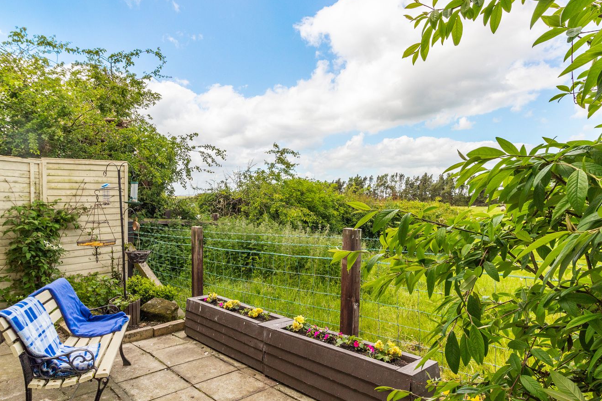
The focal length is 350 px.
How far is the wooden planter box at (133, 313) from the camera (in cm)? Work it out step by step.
Endpoints: (137, 299), (137, 324)
Physical size ≈ 31.3 cm
Size in pixels = 324 − 299 = 25 px
Depth = focal length × physical size ÷ size in pixels = 350 × 31.3 ÷ 25 = 438.2 cm
